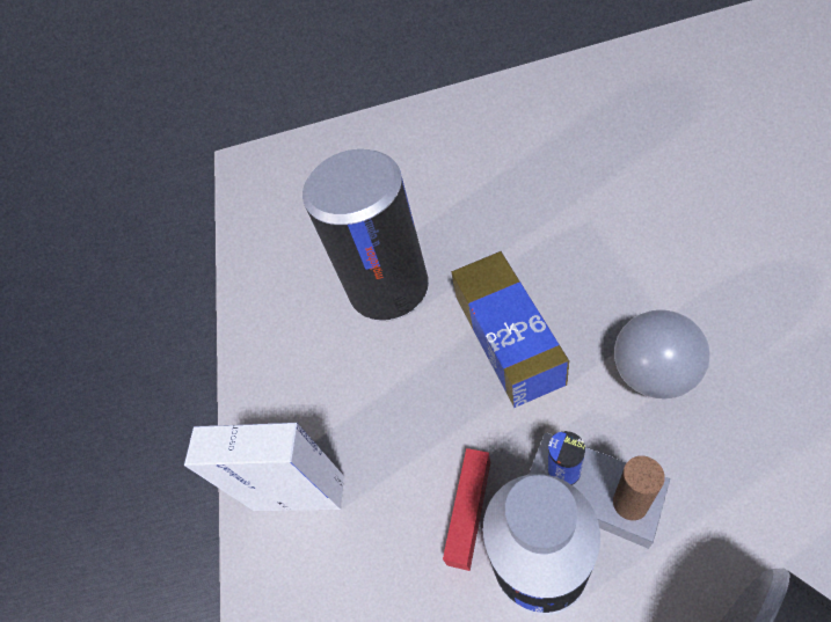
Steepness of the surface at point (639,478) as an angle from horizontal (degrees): 0
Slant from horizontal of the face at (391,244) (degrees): 90
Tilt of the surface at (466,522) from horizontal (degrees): 0
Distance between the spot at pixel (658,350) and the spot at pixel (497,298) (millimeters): 111
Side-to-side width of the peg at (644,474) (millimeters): 20
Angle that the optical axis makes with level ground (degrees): 56
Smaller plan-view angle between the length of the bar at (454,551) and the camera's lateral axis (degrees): 76
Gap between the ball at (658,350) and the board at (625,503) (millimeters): 45
